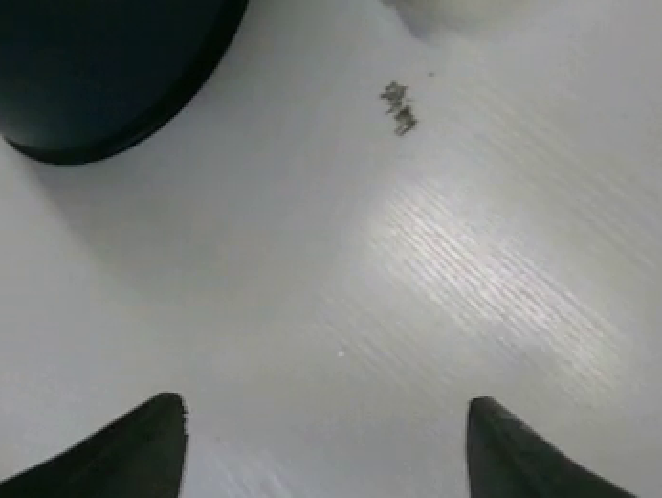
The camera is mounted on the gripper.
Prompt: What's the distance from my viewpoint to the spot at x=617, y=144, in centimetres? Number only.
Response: 32.5

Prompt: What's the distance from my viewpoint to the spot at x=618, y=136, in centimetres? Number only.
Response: 32.6

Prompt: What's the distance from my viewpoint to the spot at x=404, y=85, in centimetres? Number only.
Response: 38.2

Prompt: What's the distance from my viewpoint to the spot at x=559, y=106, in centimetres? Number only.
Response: 34.2

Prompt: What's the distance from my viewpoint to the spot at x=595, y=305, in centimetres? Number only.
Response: 31.1

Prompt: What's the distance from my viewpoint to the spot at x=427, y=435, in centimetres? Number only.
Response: 32.9

